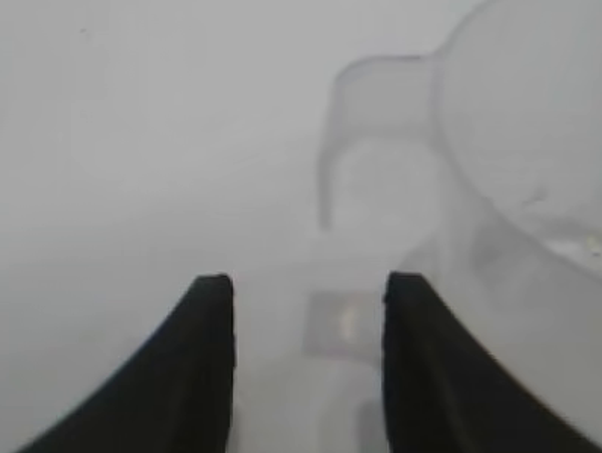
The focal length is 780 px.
In camera coordinates, the spot at pixel x=443, y=105 has a depth of 217 mm.
The spot at pixel x=351, y=100 is more remote from the camera than the spot at pixel x=55, y=446 by 144 mm.
Between the spot at pixel x=422, y=23 and the spot at pixel x=531, y=215, the greater distance from the camera belongs to the spot at pixel x=422, y=23.
Of the spot at pixel x=21, y=93 and the spot at pixel x=277, y=226, the more distant from the viewpoint is the spot at pixel x=21, y=93.
Between the spot at pixel x=443, y=105 and the spot at pixel x=422, y=23, the distance is 37 mm.
